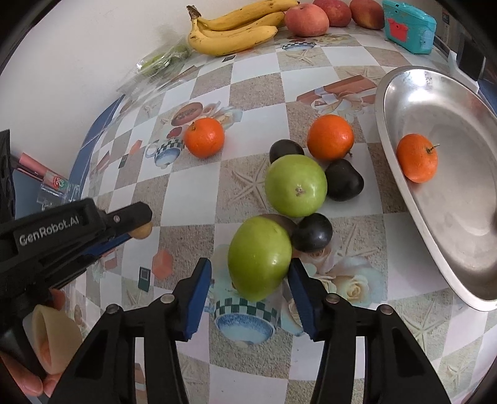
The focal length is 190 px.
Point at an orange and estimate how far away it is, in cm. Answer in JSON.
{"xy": [330, 136], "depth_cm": 11.0}
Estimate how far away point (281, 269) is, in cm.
10.4
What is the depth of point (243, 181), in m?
0.160
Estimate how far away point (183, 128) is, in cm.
21.5
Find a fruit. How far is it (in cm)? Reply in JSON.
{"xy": [295, 180], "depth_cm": 9.4}
